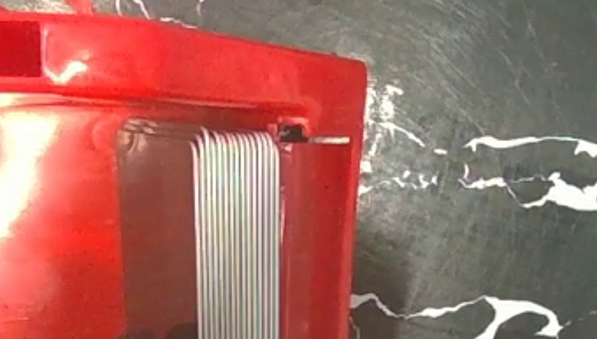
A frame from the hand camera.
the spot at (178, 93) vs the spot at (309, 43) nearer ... the spot at (178, 93)
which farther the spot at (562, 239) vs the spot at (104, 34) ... the spot at (562, 239)
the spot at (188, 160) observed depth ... 127 millimeters
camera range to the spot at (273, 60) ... 130 millimeters
